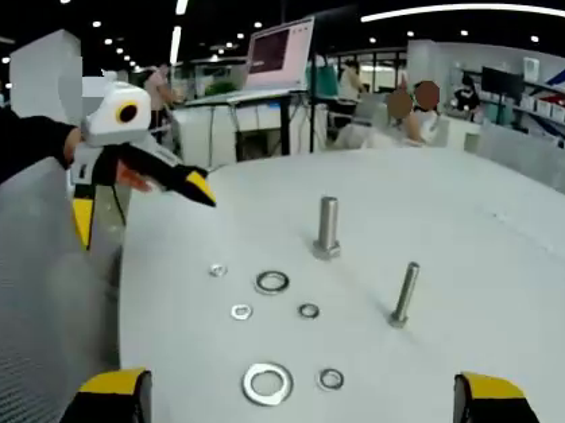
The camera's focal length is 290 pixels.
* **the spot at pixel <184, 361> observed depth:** 0.189 meters
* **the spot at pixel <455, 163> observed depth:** 0.770 meters
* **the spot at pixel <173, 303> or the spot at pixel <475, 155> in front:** the spot at pixel <173, 303>
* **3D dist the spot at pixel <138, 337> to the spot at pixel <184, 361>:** 0.054 meters
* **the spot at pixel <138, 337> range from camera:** 0.208 meters
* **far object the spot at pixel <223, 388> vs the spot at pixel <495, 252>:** the spot at pixel <495, 252>
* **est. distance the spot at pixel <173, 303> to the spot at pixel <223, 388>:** 0.109 meters
